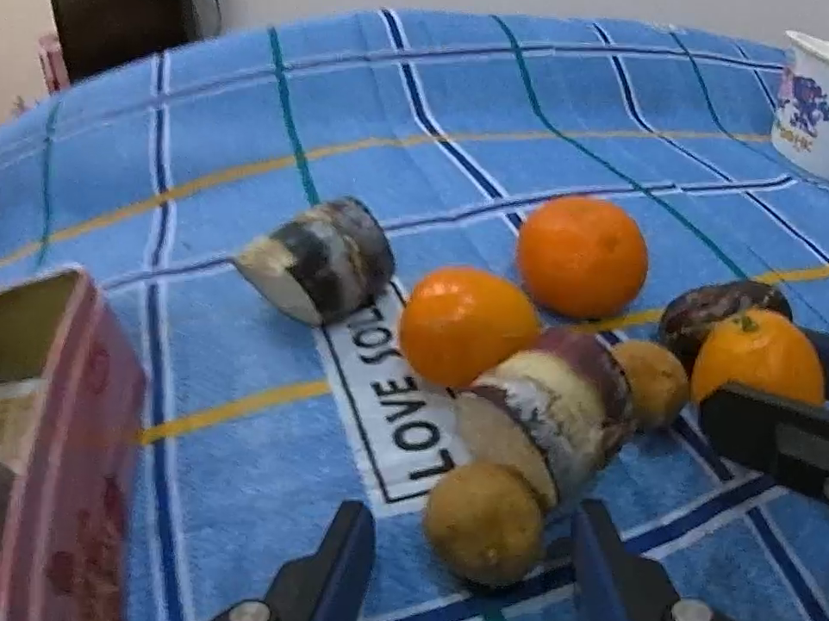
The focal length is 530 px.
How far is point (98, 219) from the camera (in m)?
0.224
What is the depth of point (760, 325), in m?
0.115
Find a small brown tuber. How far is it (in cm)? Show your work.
Position in the image: (485, 524)
Endpoints: (446, 474), (526, 574)
Apparent span = sqrt((526 - 446)^2 + (574 - 474)^2) = 128 px
Actual span: about 2.9 cm
Depth = focal length * actual span / apparent span = 530 * 2.9 / 128 = 12.0 cm
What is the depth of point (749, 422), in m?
0.104
